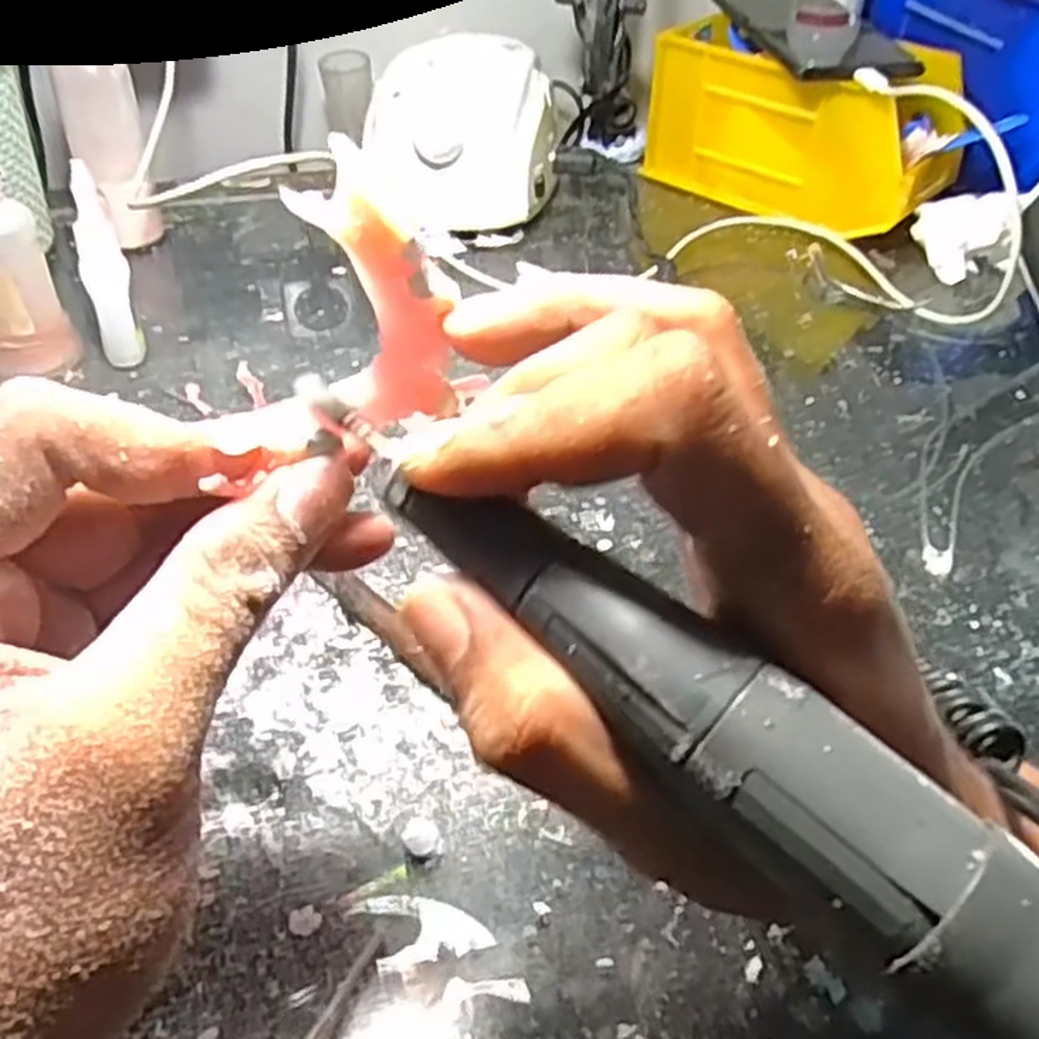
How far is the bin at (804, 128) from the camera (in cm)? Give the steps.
Endpoints: (648, 107), (962, 153)
Real size ≈ 19.4 cm
Apparent size = √((962 − 648)² + (153 − 107)²) = 317 px
Focal length ≈ 950 px
Depth = focal length × real size / apparent size = 950 × 19.4 / 317 = 58.1 cm
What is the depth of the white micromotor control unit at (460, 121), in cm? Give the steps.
Endpoints: (459, 32), (459, 234)
Real size ≈ 11.8 cm
Apparent size = 234 − 32 = 202 px
Depth = focal length × real size / apparent size = 950 × 11.8 / 202 = 55.5 cm
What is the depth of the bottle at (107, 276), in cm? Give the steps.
Endpoints: (70, 159), (135, 367)
Real size ≈ 9.5 cm
Apparent size = √((135 − 70)² + (367 − 159)²) = 218 px
Depth = focal length × real size / apparent size = 950 × 9.5 / 218 = 41.4 cm
